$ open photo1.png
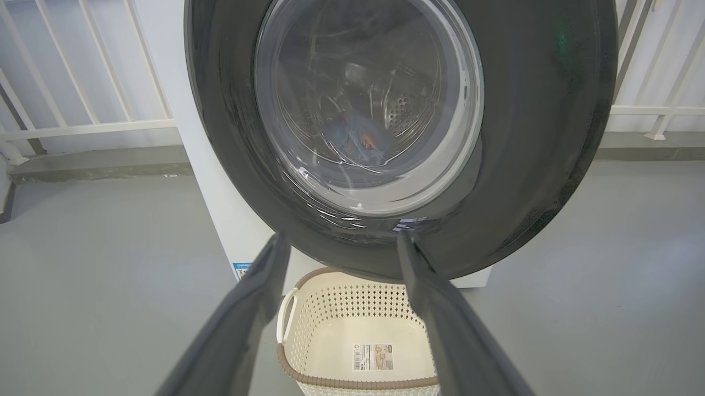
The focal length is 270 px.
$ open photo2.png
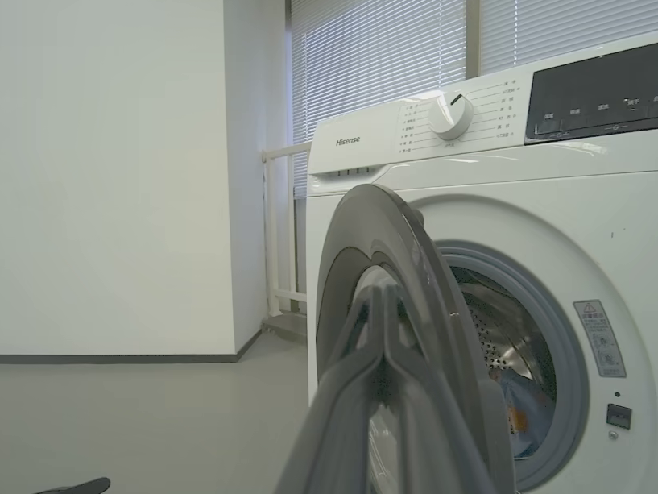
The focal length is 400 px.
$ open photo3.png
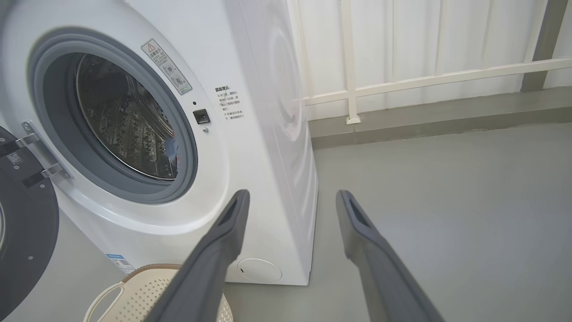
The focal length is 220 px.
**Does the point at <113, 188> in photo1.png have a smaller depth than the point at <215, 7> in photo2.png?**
yes

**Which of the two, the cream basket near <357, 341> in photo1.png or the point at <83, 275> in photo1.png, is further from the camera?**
the point at <83, 275> in photo1.png

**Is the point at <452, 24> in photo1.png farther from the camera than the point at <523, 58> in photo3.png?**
no

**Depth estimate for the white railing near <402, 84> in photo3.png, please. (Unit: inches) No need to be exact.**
40 in

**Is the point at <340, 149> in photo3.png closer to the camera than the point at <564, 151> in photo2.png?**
no

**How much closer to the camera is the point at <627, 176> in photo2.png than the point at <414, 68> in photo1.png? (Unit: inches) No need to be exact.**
4 in

